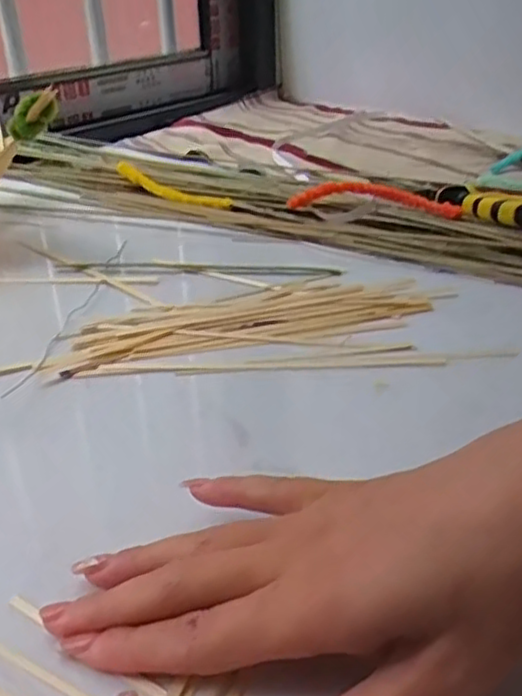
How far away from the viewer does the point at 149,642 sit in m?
0.199

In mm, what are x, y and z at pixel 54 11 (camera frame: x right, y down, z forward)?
(-224, -364, 774)

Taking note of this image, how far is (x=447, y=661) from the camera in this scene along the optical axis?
0.563 ft

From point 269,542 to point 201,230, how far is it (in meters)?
0.343

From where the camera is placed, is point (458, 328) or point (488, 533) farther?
point (458, 328)

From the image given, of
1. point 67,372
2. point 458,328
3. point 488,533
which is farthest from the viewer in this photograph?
point 458,328

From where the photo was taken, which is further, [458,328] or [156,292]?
[156,292]

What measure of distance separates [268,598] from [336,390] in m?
0.162

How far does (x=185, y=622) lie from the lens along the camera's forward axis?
20.0 centimetres

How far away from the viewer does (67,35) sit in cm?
79.2

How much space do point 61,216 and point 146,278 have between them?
0.143m

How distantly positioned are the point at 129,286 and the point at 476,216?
23.9 centimetres

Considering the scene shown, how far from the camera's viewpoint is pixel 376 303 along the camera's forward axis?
0.407 meters

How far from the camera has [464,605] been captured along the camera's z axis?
171mm

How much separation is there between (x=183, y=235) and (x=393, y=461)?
25.5cm

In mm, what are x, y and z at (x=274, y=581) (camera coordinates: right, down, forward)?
(4, 65, 193)

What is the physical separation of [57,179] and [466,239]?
353 mm

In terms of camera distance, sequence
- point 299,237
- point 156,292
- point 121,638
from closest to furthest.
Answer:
1. point 121,638
2. point 156,292
3. point 299,237

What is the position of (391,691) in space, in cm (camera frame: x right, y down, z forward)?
(3.3, 8.7, 17.4)

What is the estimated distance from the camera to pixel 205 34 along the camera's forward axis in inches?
32.96

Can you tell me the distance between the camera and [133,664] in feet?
0.648

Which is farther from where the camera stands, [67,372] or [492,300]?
[492,300]

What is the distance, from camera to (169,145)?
72.5cm
